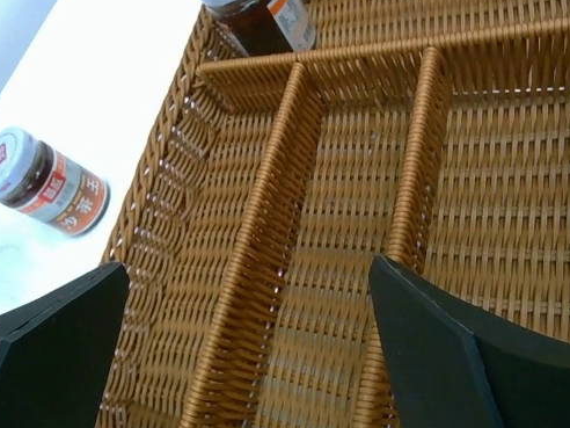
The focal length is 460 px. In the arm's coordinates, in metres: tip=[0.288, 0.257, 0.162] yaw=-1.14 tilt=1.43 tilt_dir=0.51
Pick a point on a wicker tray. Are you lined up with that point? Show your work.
Wicker tray: pixel (450, 136)
Where the gripper would land, going straight down: (367, 354)
Offset right in the picture ≈ 0.070 m
Offset up in the picture ≈ 0.121 m
Picture right, in the arm's axes = (cos(yaw), sin(yaw)) = (cos(-1.14), sin(-1.14)) = (0.418, -0.909)
Picture up, in the arm's axes = (-sin(yaw), cos(yaw)) = (0.909, 0.418)
Move = offset right * picture right + offset up * picture up = 0.070 * (0.418, -0.909) + 0.121 * (0.909, 0.418) = (0.139, -0.013) m
New position = tip + move = (0.288, 0.257) + (0.139, -0.013) = (0.427, 0.244) m
Distance to move = sqrt(0.139^2 + (-0.013)^2) = 0.140 m
Lined up (within 0.02 m)? 0.140 >= 0.02, so no
